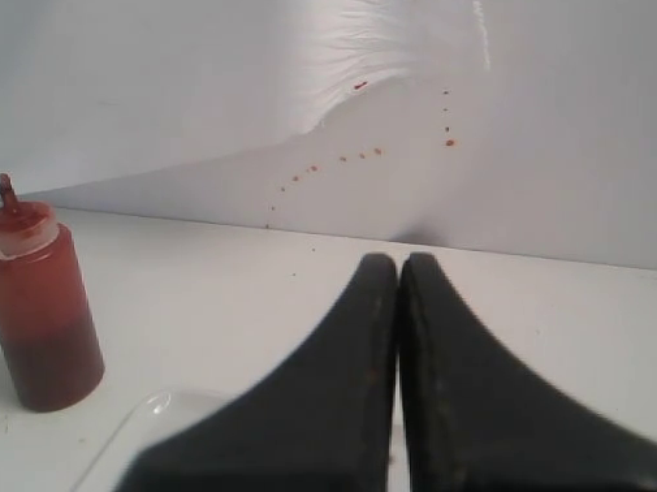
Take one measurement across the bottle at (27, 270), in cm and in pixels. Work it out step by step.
True size ≈ 21.0 cm
Endpoints: (3, 174), (62, 408)
Size in pixels = sqrt((62 - 3)^2 + (408 - 174)^2) = 241 px
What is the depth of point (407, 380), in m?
0.101
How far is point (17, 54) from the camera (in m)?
0.740
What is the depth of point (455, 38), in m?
0.637
